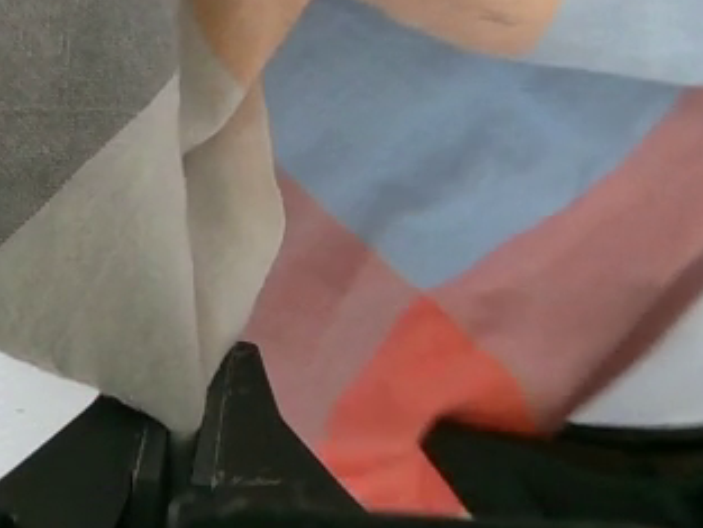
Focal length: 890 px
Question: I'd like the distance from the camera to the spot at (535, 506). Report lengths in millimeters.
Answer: 270 millimeters.

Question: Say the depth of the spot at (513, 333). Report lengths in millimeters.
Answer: 285 millimeters.

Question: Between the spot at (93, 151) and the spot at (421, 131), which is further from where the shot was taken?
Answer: The spot at (421, 131).

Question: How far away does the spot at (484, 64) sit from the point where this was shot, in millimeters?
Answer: 230 millimeters.

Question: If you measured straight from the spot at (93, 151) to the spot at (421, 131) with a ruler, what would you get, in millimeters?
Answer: 127 millimeters.

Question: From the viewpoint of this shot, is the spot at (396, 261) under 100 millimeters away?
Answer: No.

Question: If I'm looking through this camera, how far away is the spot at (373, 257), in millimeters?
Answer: 249 millimeters.

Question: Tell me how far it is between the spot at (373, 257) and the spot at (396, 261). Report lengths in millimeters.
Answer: 8 millimeters.

